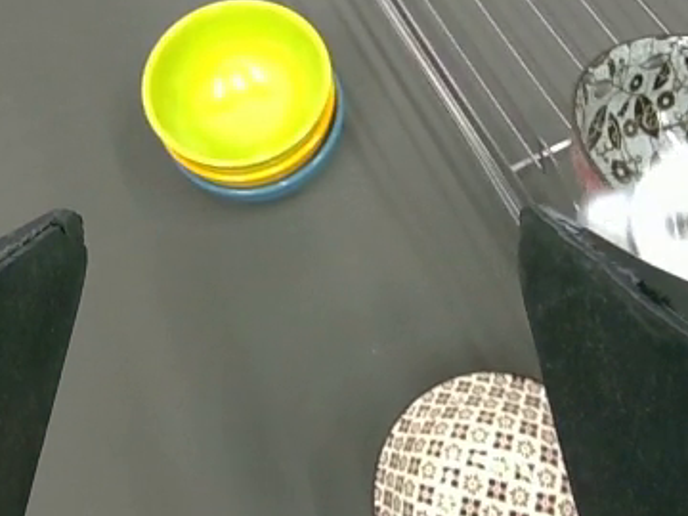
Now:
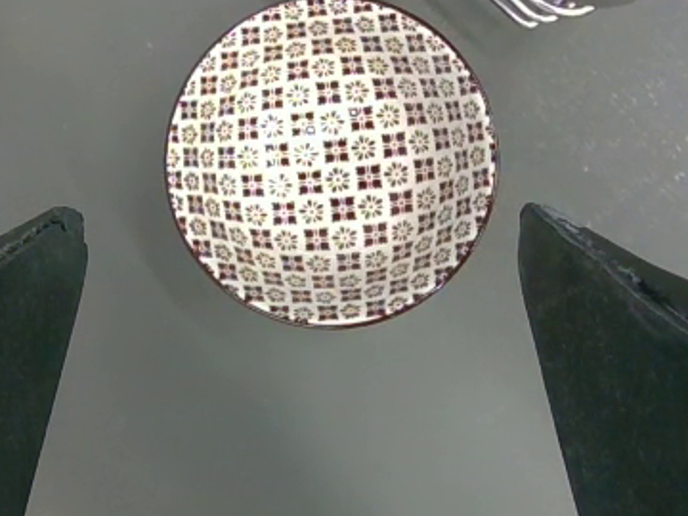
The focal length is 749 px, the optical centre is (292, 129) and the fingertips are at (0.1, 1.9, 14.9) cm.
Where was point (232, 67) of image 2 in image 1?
[444, 405]
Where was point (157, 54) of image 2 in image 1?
[378, 358]
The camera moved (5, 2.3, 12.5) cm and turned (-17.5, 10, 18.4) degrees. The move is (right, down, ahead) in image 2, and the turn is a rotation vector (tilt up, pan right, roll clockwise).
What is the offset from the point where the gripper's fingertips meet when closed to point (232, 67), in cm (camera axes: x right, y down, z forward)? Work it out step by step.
In image 1: (444, 405)
Lens distortion: small
Corrected for the turn = (444, 405) rotated by (17.5, -10, -18.4) degrees = (346, 128)
Shift in x = 346 - 232 = 114 px
Pixels from centre = 346 - 292 = 54 px
Depth = (focal length * move right - pixels from centre * move ahead) / shift = (749 * 5 - 54 * 12.5) / 114 = (3745 - 675) / 114 = 3070 / 114 = 26.9 cm
Right of the camera = (x - centre x) * depth / focal length = (232 - 292) * 26.9 / 749 = -2.2 cm
Down from the camera = (y - centre y) * depth / focal length = (67 - 129) * 26.9 / 749 = -2.2 cm
From the fingertips = (right, down, depth) - fingertips = (-2.2, -2.2, 26.9) - (0.1, 1.9, 14.9) = (-2.3, -4.1, 12.0) cm
Would the fingertips close on that exact spot? no
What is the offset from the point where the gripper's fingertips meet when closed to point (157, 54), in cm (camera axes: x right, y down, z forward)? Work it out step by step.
In image 1: (378, 358)
Lens distortion: small
Corrected for the turn = (378, 358) rotated by (17.5, -10, -18.4) degrees = (276, 109)
Shift in x = 276 - 157 = 119 px
Pixels from centre = 276 - 292 = -16 px
Depth = (focal length * move right - pixels from centre * move ahead) / shift = (749 * 5 - (-16) * 12.5) / 119 = (3745 - (-200)) / 119 = 3945 / 119 = 33.2 cm
Right of the camera = (x - centre x) * depth / focal length = (157 - 292) * 33.2 / 749 = -6.0 cm
Down from the camera = (y - centre y) * depth / focal length = (54 - 129) * 33.2 / 749 = -3.3 cm
From the fingertips = (right, down, depth) - fingertips = (-6.0, -3.3, 33.2) - (0.1, 1.9, 14.9) = (-6.1, -5.2, 18.3) cm
Would the fingertips close on that exact spot? no
